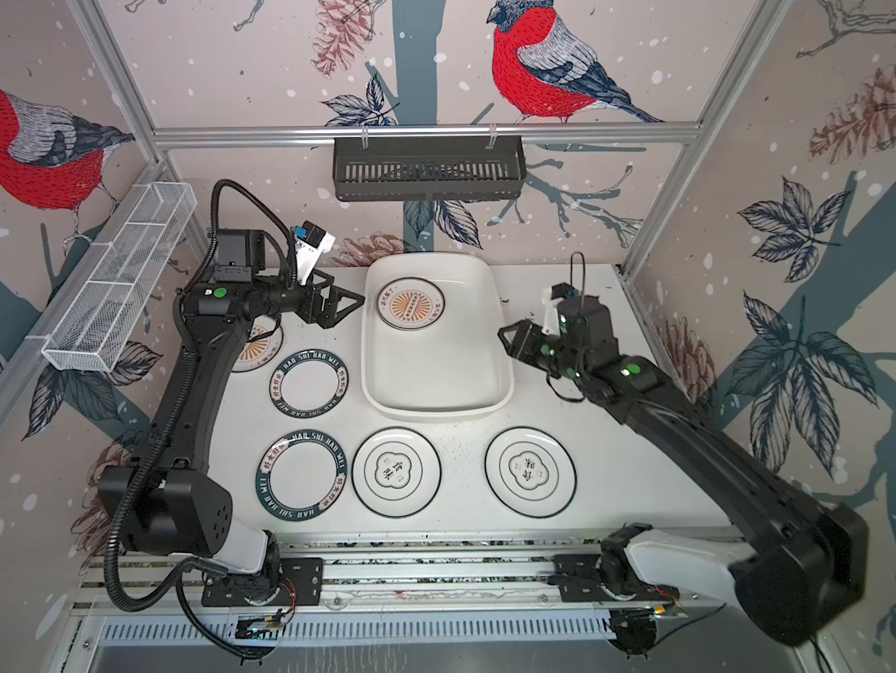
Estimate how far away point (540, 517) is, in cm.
80.2
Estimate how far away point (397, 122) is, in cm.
95.9
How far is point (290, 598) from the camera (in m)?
0.729
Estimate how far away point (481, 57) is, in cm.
86.3
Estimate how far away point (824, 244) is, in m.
0.663
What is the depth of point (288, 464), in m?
0.885
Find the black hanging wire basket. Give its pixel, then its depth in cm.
(367, 169), 95.6 cm
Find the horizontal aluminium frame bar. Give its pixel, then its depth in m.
(168, 136), 0.935 m
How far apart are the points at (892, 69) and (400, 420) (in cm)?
93.0
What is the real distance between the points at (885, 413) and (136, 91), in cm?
136.0
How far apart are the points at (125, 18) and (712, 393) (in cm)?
138.6
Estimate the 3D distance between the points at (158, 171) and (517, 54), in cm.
80.1
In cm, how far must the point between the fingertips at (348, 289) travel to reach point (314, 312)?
10.6
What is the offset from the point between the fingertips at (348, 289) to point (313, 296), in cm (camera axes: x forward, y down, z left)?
-10.2, 1.5, 3.9
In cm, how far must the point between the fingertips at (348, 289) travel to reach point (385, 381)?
32.1
